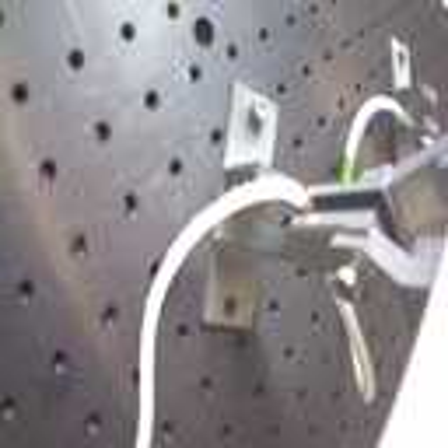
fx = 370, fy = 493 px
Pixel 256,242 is 28 mm above the table.
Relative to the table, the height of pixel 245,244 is 26 mm.
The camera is 141 mm above the table.
